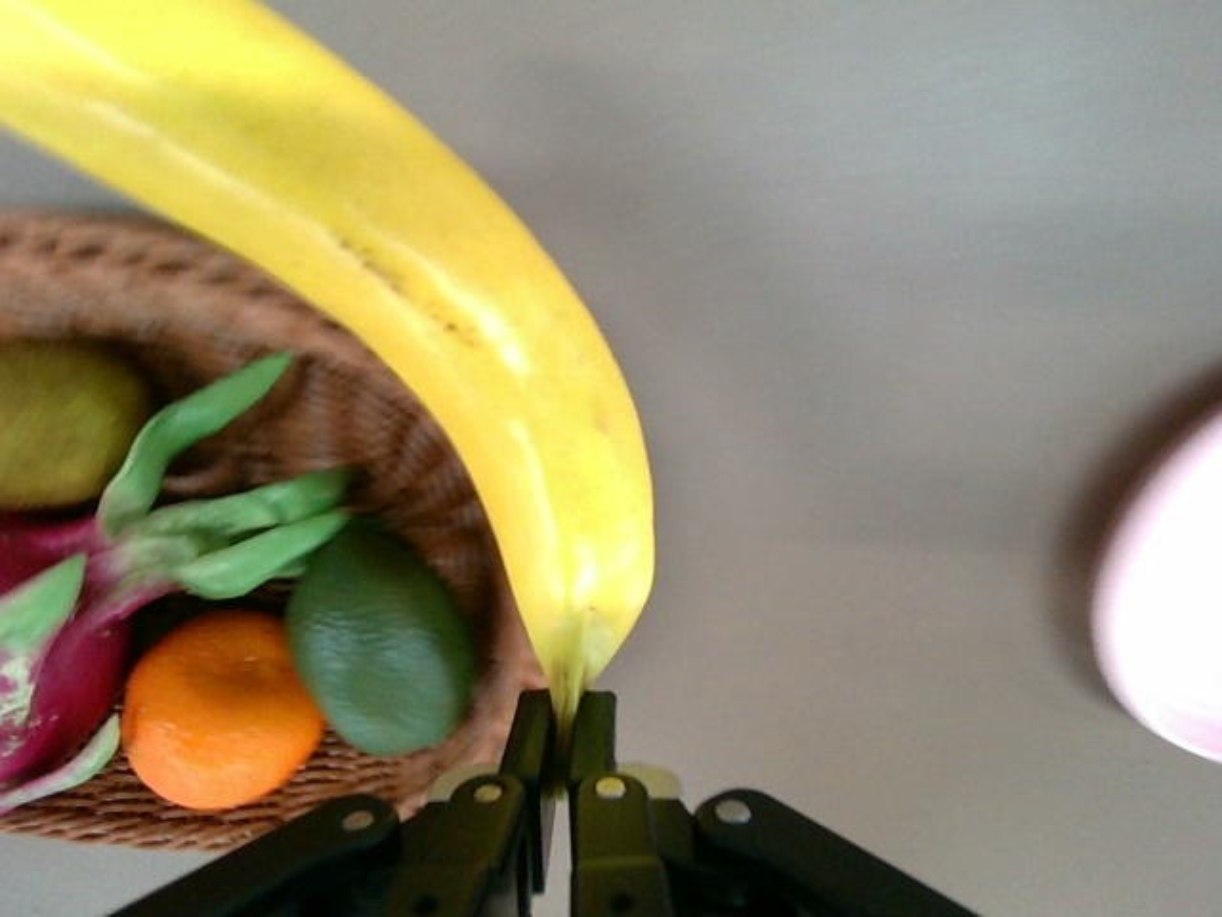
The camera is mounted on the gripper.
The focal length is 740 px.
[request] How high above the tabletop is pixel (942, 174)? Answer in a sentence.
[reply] Relative to the tabletop, the height of pixel (942, 174) is 0 millimetres.
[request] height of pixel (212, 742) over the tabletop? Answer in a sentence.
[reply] Measured up from the tabletop, pixel (212, 742) is at 75 millimetres.
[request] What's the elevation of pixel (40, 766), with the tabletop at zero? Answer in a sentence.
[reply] Pixel (40, 766) is 88 millimetres above the tabletop.
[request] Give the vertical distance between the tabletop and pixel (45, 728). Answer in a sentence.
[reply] Relative to the tabletop, the height of pixel (45, 728) is 88 millimetres.
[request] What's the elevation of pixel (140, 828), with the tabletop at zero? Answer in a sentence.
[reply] Measured up from the tabletop, pixel (140, 828) is at 62 millimetres.
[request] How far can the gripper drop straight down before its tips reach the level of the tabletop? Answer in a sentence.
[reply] To bring its tips level with the tabletop, the hand must descend 146 millimetres.
